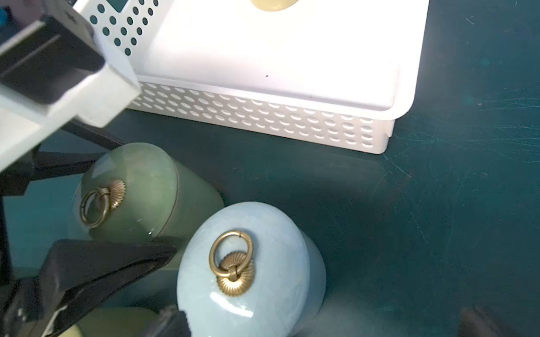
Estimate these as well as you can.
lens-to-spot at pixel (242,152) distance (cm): 31.3
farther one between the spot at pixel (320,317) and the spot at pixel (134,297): spot at pixel (134,297)
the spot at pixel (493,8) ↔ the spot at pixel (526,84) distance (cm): 9.7
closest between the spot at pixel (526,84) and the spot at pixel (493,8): spot at pixel (526,84)
